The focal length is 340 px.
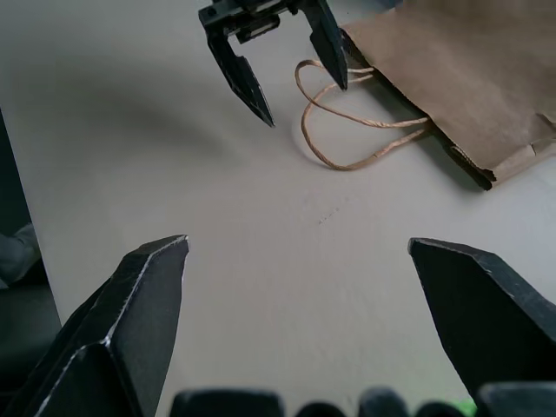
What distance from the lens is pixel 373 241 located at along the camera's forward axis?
0.696ft

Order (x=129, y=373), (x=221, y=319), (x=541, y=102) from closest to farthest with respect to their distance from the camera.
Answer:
1. (x=129, y=373)
2. (x=221, y=319)
3. (x=541, y=102)

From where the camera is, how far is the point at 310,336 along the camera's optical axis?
18.2cm

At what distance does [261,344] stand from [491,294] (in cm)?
13.2

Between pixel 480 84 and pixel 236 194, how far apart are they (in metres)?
0.220

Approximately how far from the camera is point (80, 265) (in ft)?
0.665

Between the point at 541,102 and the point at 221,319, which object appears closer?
the point at 221,319

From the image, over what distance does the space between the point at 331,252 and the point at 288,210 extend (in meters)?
0.039

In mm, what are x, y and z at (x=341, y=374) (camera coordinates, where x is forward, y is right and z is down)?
(171, 34, 83)

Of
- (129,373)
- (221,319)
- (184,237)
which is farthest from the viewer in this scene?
(221,319)

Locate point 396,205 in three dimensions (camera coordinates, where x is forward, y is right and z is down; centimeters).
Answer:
(22.5, 8.0, -0.2)

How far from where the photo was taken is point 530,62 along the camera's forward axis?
0.946ft

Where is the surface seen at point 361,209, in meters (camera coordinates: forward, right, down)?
(0.224, 0.057, 0.001)

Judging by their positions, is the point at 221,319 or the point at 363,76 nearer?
the point at 221,319

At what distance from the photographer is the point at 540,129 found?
0.250 metres

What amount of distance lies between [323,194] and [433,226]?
7.2cm

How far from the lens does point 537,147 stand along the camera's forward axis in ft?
0.791

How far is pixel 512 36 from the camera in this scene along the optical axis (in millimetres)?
305

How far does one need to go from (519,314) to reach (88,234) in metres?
0.221

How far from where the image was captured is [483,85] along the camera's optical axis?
27.7 cm

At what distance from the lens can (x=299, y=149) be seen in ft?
0.821

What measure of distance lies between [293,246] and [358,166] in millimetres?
77

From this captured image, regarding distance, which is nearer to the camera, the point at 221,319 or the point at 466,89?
the point at 221,319
